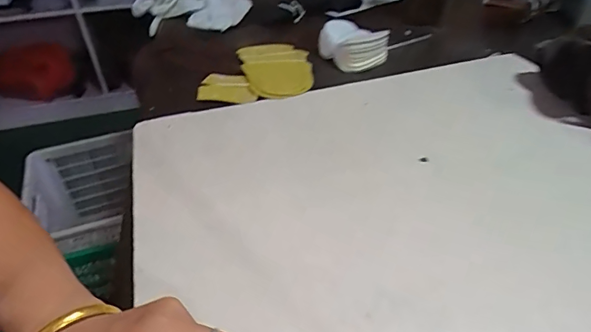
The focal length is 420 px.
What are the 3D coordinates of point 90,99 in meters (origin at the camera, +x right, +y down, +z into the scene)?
(-1.020, -0.329, 2.144)

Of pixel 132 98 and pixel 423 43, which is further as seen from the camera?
pixel 132 98

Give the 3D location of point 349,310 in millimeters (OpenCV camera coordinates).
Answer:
(41, 109, 312)

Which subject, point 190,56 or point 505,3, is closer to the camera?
point 190,56

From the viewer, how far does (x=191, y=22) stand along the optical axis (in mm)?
861

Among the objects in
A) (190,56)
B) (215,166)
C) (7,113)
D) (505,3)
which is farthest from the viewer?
(7,113)

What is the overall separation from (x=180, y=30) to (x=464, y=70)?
0.542 metres

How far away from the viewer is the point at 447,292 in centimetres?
32.0

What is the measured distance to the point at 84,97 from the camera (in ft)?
7.084

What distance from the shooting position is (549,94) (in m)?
0.572

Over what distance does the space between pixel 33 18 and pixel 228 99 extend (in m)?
1.971

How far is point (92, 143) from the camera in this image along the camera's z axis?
1.354 meters

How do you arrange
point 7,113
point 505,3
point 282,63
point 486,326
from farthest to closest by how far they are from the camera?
point 7,113, point 505,3, point 282,63, point 486,326

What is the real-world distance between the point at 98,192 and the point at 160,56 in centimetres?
86.4

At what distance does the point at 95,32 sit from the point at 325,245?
6.541 ft

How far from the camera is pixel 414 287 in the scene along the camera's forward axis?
0.326 m

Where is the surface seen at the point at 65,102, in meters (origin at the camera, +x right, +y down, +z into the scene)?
(-1.150, -0.319, 2.157)

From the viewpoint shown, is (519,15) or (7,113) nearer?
(519,15)

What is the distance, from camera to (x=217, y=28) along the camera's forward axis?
848 millimetres

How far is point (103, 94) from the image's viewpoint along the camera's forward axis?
215.7 cm

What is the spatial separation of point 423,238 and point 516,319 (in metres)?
0.094

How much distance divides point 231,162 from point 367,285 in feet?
0.723

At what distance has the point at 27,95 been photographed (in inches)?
85.34
